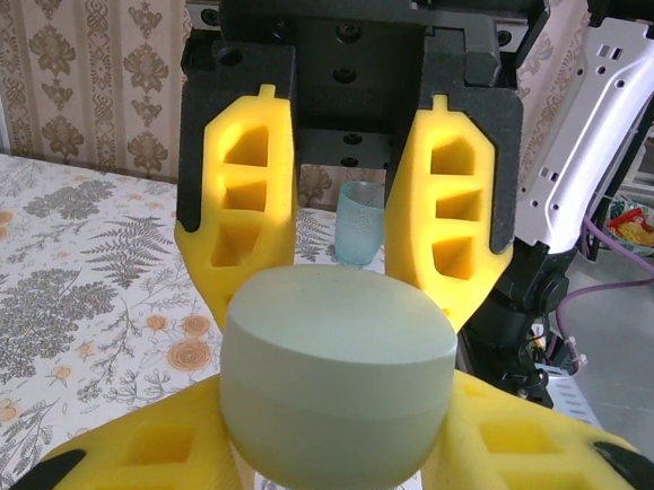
What's the depth to the spot at pixel [548, 49]? Round it.
0.63 m

How far is it from the spot at pixel [548, 49] over to the spot at pixel [472, 391]? Round it.
0.70 m

What depth would a depth sensor at the camera report for the spot at pixel [493, 294]? Round it.
0.47 m

Tell me which of the spot at pixel [493, 233] and the spot at pixel [485, 373] is more distant from the lens.
the spot at pixel [485, 373]

camera to the spot at pixel [84, 391] distance pls
Round it.
0.37 m

